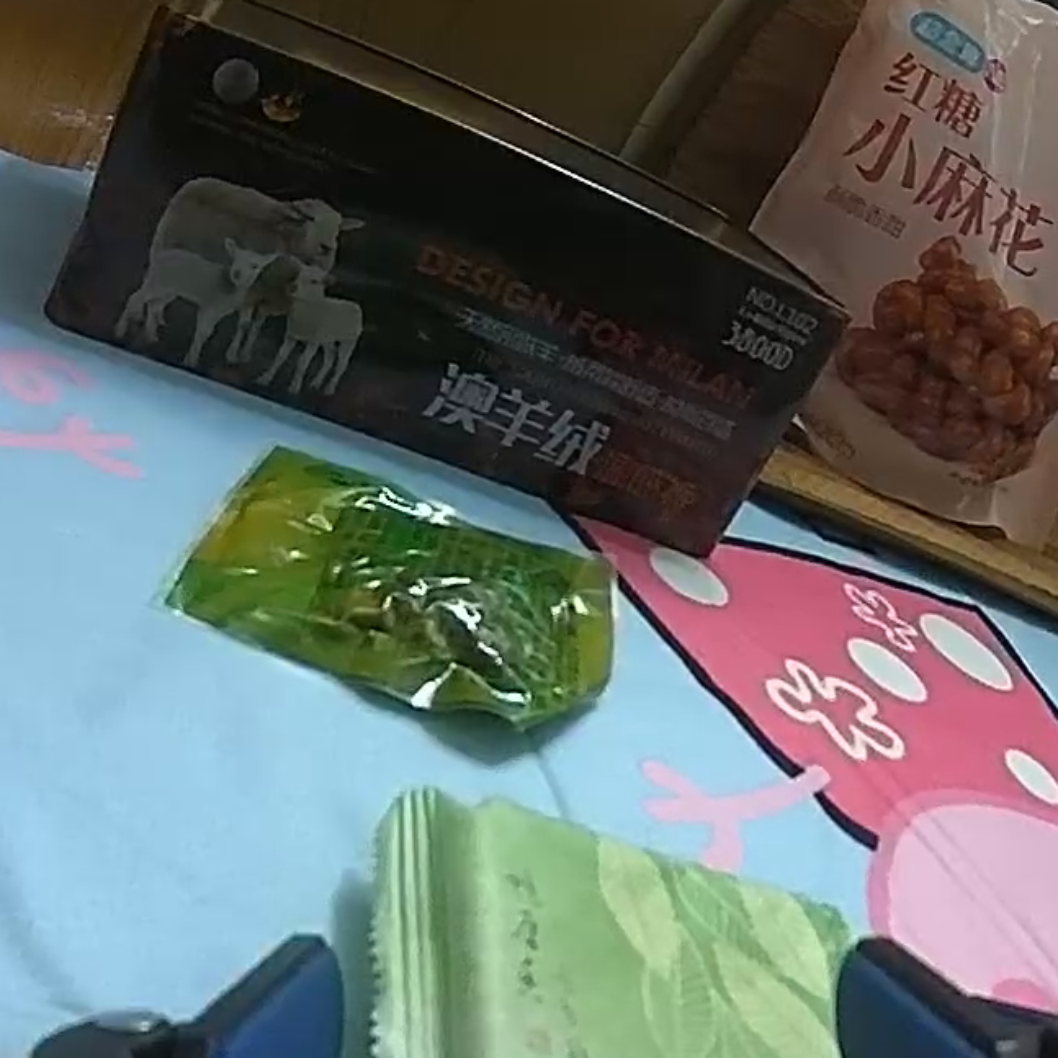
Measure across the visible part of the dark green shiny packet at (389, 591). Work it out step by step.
Physical span ≈ 8.9 cm
Opposite edges: (207, 527), (611, 671)
Span in the image = √((611 − 207)² + (671 − 527)²) = 429 px
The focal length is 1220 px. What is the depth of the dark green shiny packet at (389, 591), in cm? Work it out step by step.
Distance = focal length × physical span ÷ span in the image = 1220 × 8.9 ÷ 429 = 25.3 cm
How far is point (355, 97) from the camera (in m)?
0.26
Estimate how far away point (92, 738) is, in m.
0.18
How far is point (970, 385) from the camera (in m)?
0.49
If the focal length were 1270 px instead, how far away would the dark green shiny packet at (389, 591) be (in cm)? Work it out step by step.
Distance = focal length × physical span ÷ span in the image = 1270 × 8.9 ÷ 429 = 26.3 cm
